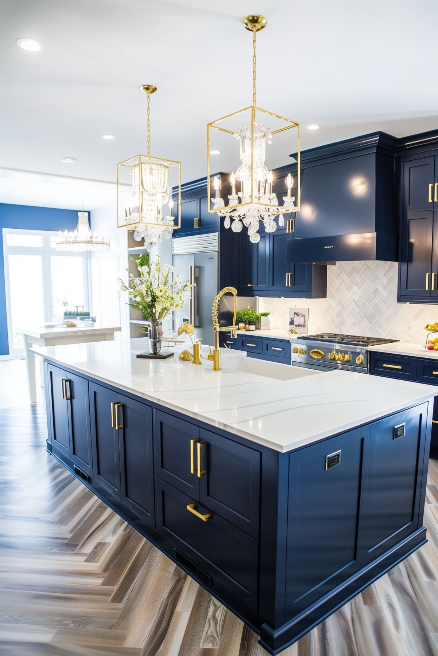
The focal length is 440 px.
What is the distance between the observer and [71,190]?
284 inches

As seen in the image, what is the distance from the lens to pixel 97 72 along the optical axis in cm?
278

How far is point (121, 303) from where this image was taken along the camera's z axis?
8602mm

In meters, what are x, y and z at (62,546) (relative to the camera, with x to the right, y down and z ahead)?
(-0.89, 1.24, 2.50)

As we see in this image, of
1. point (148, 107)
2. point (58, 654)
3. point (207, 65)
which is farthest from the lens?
point (148, 107)

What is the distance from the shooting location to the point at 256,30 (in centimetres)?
229

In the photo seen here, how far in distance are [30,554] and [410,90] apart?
3.76 metres

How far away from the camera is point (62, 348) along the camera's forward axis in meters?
3.86

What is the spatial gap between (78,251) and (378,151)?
5.36 metres

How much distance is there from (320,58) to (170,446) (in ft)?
7.85

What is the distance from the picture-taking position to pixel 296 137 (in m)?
4.02

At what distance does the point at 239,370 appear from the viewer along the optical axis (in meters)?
2.96

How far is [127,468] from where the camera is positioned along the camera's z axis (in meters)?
2.64

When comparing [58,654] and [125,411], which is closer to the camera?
[58,654]

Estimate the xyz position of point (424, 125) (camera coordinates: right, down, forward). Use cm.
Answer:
(171, -169, 365)

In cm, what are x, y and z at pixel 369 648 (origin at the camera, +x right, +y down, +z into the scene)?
(61, 130, 177)

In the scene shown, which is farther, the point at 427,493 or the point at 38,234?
the point at 38,234

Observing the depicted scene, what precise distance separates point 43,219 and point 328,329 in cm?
658

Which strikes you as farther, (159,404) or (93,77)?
(93,77)

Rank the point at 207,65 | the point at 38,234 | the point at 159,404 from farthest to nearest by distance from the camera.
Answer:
the point at 38,234 → the point at 207,65 → the point at 159,404

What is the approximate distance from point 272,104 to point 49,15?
1686 mm

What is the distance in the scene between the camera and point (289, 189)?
243 cm

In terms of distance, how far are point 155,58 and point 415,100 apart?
1.88 meters
